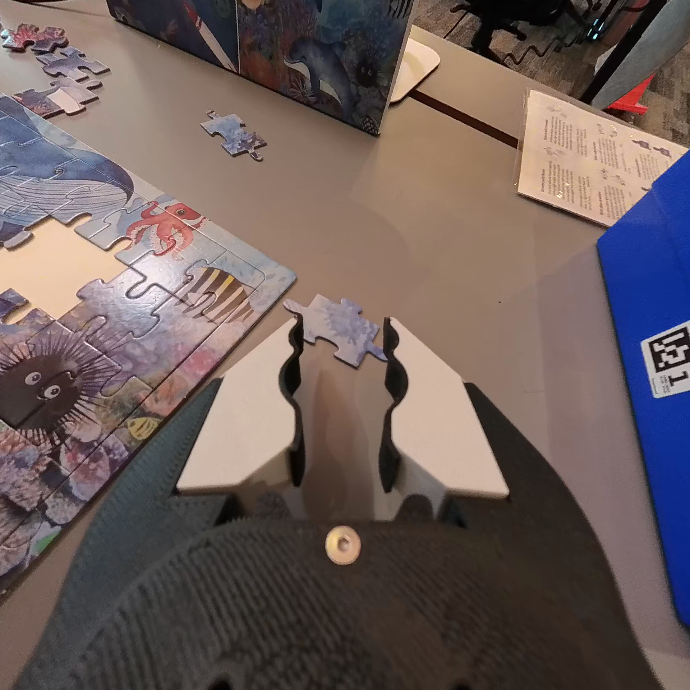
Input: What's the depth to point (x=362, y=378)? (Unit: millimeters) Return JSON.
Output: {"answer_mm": 172}
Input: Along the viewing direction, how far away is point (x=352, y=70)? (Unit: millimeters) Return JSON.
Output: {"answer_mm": 250}
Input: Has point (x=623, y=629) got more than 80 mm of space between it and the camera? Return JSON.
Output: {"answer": false}
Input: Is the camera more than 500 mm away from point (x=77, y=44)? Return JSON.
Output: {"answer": false}
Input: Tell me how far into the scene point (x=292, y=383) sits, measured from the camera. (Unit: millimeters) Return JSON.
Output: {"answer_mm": 108}
